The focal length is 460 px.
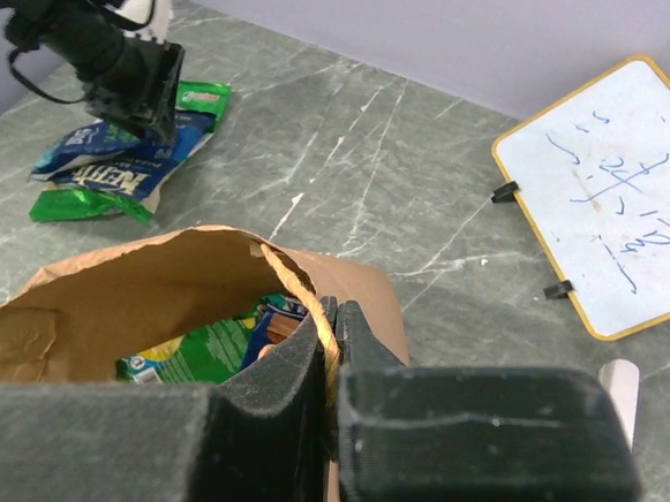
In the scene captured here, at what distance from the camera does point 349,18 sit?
27.71 inches

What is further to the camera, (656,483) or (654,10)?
(654,10)

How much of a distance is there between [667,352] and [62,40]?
69.6 centimetres

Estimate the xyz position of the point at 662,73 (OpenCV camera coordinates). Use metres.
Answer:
(0.386, -0.210, 0.511)

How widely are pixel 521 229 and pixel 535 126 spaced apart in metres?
0.139

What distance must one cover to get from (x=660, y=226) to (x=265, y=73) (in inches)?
23.83

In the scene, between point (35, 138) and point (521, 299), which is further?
point (35, 138)

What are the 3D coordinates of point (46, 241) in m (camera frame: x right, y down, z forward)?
(-0.384, -0.013, 0.618)

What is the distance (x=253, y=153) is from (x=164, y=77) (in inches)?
7.08

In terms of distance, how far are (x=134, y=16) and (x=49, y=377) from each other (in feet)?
1.207

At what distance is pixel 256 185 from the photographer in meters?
0.641

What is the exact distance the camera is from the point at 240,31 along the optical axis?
31.61 inches

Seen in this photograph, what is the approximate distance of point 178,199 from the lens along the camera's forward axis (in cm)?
63.8

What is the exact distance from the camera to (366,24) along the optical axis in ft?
2.284

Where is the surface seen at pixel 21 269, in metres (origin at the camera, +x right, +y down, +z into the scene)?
(-0.405, 0.025, 0.599)

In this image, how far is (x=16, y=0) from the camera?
0.352 metres

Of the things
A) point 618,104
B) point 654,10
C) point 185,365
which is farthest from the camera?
point 618,104

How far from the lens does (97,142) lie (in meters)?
0.613

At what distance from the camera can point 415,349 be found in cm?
52.0

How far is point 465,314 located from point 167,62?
1.468ft

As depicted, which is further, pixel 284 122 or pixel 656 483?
pixel 284 122

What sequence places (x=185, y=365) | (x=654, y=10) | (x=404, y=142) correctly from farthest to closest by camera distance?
1. (x=404, y=142)
2. (x=654, y=10)
3. (x=185, y=365)

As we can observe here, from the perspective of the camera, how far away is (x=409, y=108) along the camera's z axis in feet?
2.282
